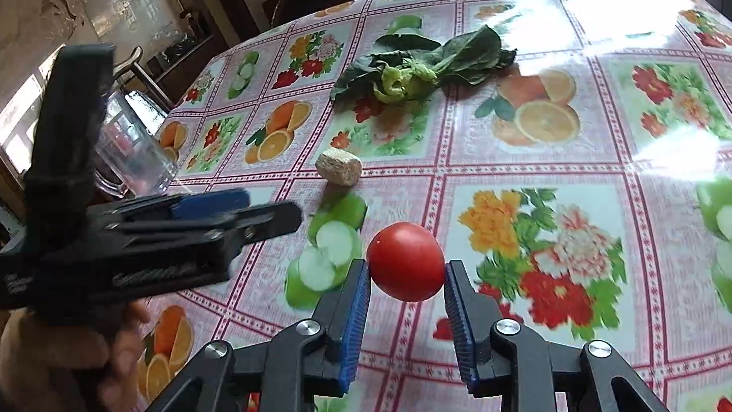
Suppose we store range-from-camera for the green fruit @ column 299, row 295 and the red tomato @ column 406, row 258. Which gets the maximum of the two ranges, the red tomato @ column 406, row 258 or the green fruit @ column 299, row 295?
the green fruit

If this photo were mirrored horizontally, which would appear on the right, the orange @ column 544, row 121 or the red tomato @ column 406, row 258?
the red tomato

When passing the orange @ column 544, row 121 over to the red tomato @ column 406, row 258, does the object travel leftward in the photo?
yes

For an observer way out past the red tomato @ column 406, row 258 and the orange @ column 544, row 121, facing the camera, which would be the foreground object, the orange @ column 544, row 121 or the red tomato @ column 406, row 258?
the orange

